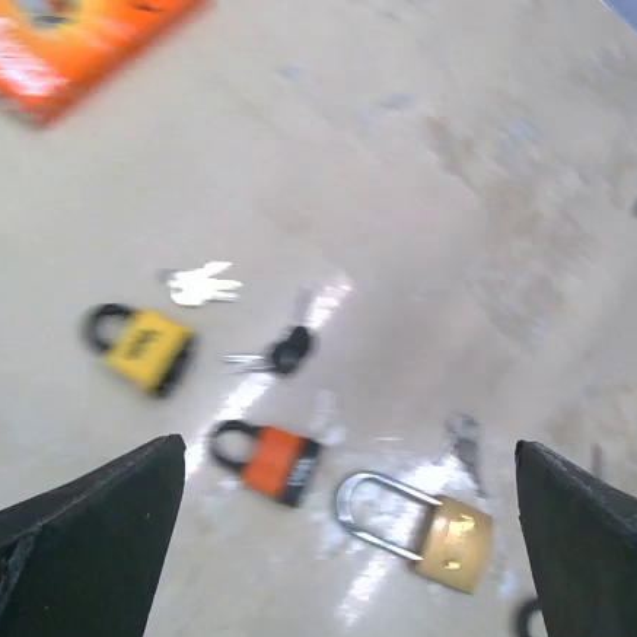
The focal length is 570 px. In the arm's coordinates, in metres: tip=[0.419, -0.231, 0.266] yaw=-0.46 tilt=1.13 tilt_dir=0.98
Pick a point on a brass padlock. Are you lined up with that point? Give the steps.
Brass padlock: pixel (427, 528)
Spot straight below the gripper: (264, 485)
Error right in the picture ≈ 0.118 m
Error up in the picture ≈ -0.028 m
Picture right, in the arm's axes = (cos(yaw), sin(yaw)) = (cos(-0.46), sin(-0.46)) = (0.896, -0.444)
Picture up, in the arm's axes = (-sin(yaw), cos(yaw)) = (0.444, 0.896)
Move = error right · picture right + error up · picture up = 0.118 · (0.896, -0.444) + (-0.028) · (0.444, 0.896) = (0.093, -0.077) m
Goal = tip + move = (0.419, -0.231) + (0.093, -0.077) = (0.512, -0.308) m
Length of the move = √(0.093² + (-0.077)²) = 0.121 m
Lined up (within 0.02 m)? 0.121 ≥ 0.02, so no
